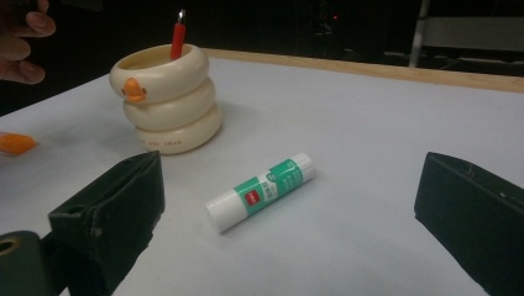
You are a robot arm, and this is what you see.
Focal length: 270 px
If a spotlight crossed the photo starting at the right edge, would it light the orange eraser before or after lighting the centre? Answer: after
From the point of view of a person staring straight into this camera, is the orange eraser toward their left or right? Answer: right
